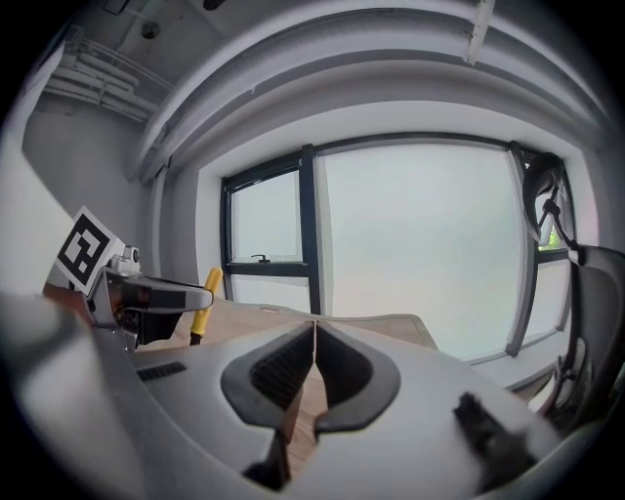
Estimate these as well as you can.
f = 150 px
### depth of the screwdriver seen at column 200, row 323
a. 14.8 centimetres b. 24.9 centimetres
a. 14.8 centimetres

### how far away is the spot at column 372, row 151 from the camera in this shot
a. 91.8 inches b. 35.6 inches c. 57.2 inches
b. 35.6 inches

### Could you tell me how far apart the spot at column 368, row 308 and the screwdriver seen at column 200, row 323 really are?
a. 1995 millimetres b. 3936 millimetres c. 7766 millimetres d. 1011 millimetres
d. 1011 millimetres

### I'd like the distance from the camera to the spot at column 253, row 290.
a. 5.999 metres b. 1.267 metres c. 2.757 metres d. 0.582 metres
b. 1.267 metres

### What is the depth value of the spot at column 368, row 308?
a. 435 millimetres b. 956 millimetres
b. 956 millimetres

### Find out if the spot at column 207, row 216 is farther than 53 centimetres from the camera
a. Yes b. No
a. Yes

